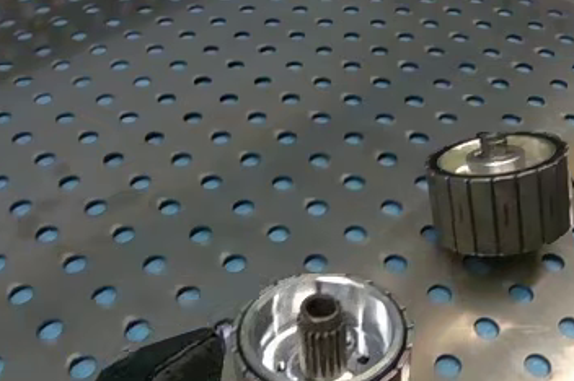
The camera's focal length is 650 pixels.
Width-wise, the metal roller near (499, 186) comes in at 0.039 meters.
